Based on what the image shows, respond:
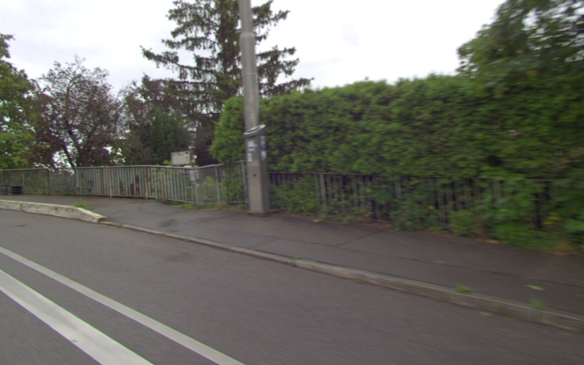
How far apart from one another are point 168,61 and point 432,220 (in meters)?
17.9

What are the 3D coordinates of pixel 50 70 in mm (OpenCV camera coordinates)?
(-8981, -4040, 15843)

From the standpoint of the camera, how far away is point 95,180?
14.8 m

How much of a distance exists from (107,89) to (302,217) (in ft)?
37.5

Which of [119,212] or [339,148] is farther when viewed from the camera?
[119,212]

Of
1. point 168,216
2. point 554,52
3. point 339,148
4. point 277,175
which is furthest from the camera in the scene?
point 168,216

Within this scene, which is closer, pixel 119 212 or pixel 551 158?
pixel 551 158

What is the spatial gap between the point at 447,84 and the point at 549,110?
1493 millimetres

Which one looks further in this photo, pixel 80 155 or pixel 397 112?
pixel 80 155

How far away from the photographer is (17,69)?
2610cm

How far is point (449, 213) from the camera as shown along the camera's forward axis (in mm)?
7095

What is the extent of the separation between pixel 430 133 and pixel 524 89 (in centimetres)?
146

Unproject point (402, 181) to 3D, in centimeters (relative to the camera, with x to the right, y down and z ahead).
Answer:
(184, -3, 747)

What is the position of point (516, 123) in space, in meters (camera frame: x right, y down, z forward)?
(3.12, -0.81, 6.23)

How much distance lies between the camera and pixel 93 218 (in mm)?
9660

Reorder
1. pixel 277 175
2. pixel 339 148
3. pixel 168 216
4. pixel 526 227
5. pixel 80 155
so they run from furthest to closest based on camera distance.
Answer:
pixel 80 155 > pixel 168 216 > pixel 277 175 > pixel 339 148 > pixel 526 227

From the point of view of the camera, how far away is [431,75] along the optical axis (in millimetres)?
8131

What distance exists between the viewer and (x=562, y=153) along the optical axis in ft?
19.5

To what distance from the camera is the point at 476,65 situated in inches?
355

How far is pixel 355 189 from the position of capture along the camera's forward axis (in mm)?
8419

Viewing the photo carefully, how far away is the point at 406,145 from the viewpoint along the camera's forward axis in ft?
24.0

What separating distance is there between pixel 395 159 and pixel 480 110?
1.50 meters

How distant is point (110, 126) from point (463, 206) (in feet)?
41.2
